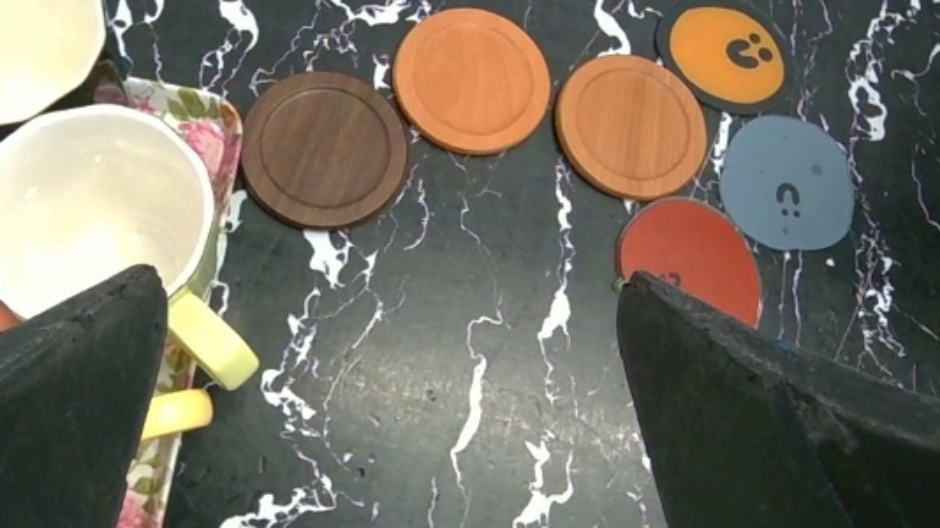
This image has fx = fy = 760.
Would shoving the red coaster at (x=687, y=257) leftward bring it closer to the middle of the picture?
a) no
b) yes
b)
To slide the dark brown coaster at (x=323, y=148) away from the centre of the photo, which side of it should I push, left or right?
a) left
b) right
b)
With col = int(2 * x / width), which index would the red coaster at (x=687, y=257) get, column 0 or column 1?
a) column 1
b) column 0
a)
To move the yellow cup off the picture by the shortest route, should it be slid right or left?
a) right
b) left
b)
If arms enter from the left and right edges of the photo and the nearer arm always does the grasp, should the left arm take the yellow cup?
a) no
b) yes
b)
